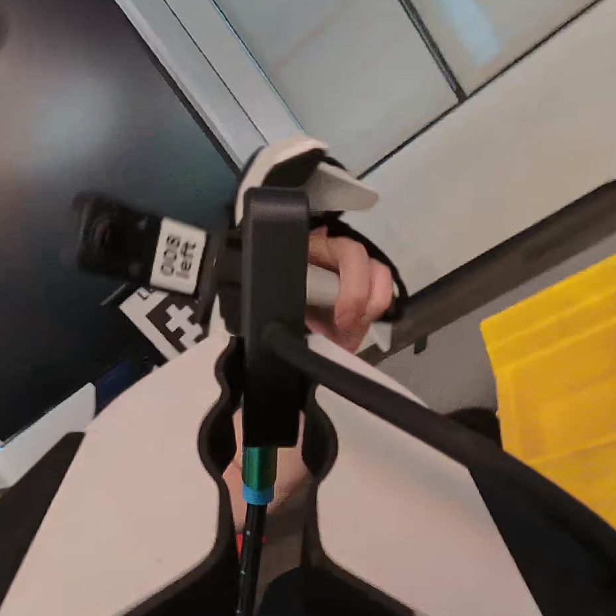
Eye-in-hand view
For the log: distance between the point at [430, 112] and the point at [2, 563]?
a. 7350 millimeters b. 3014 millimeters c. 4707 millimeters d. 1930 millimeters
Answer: b. 3014 millimeters
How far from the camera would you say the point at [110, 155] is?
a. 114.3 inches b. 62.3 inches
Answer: b. 62.3 inches
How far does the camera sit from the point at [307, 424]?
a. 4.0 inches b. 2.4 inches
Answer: a. 4.0 inches
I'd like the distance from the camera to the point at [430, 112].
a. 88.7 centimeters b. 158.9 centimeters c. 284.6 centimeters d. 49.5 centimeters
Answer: c. 284.6 centimeters
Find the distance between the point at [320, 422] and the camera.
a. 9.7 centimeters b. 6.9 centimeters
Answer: a. 9.7 centimeters
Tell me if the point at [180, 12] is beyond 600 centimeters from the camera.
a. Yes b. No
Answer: b. No
